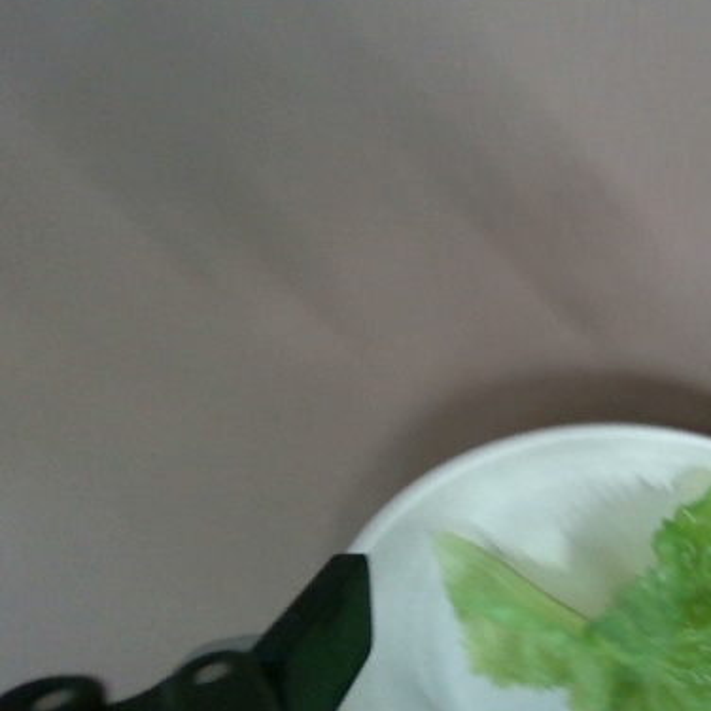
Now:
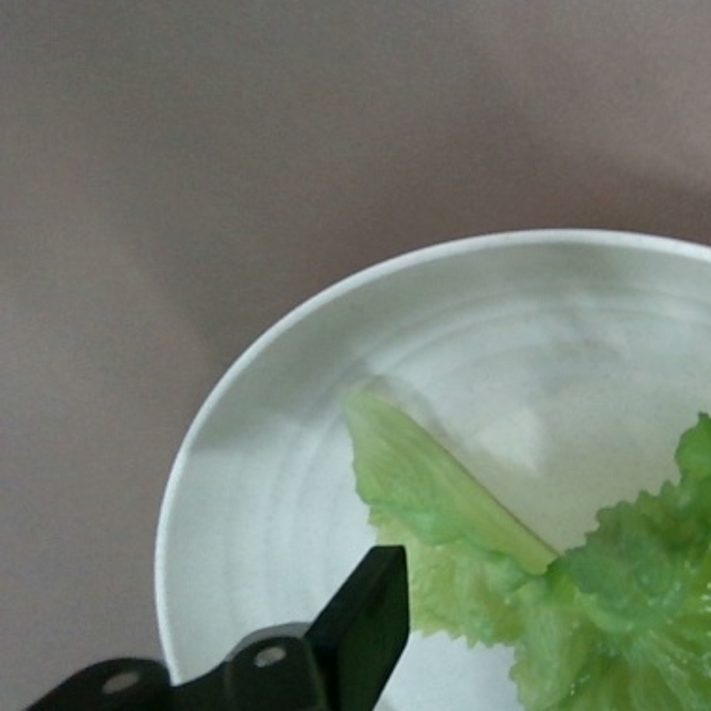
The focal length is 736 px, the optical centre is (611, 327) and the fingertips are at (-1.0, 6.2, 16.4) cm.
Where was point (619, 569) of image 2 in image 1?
[629, 623]
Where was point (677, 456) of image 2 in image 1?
[653, 547]
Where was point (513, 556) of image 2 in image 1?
[560, 627]
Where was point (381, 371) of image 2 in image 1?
[453, 518]
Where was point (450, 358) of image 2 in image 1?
[498, 503]
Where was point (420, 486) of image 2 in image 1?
[491, 591]
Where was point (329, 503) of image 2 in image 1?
[427, 610]
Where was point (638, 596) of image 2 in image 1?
[643, 638]
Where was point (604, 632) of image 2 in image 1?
[625, 666]
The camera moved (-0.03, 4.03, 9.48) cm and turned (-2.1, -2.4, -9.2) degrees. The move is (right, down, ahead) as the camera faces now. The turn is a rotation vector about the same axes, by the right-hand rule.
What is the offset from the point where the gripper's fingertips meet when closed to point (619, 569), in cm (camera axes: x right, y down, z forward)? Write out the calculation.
In image 1: (629, 623)
Lens distortion: small, but the shift is too small to rely on once the turn is undone
Depth ≈ 16.7 cm
Right of the camera = (x - centre x) · depth / focal length = (619 - 611) · 16.7 / 736 = 0.2 cm
Down from the camera = (y - centre y) · depth / focal length = (569 - 327) · 16.7 / 736 = 5.5 cm
From the fingertips = (right, down, depth) - fingertips = (0.2, 5.5, 16.7) - (-1.0, 6.2, 16.4) = (1.2, -0.7, 0.3) cm
Between the fingers? yes
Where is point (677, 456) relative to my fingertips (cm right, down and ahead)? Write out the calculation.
In image 1: (653, 547)
Lens distortion: small
Corrected for the turn = (653, 547) rotated by (2.1, 2.4, 9.2) degrees = (650, 525)
Disparity in y = 525 - 456 = 69 px
Pixels from centre = 525 - 327 = 198 px
Depth = (focal length · move down - pixels from centre · move ahead) / disparity = (736 · 4.03 - 198 · 9.48) / 69 = (2966.08 - 1877.04) / 69 = 1089.04 / 69 = 15.8 cm
Right of the camera = (x - centre x) · depth / focal length = (677 - 611) · 15.8 / 736 = 1.4 cm
Down from the camera = (y - centre y) · depth / focal length = (456 - 327) · 15.8 / 736 = 2.8 cm
From the fingertips = (right, down, depth) - fingertips = (1.4, 2.8, 15.8) - (-1.0, 6.2, 16.4) = (2.4, -3.4, -0.6) cm
Between the fingers? no
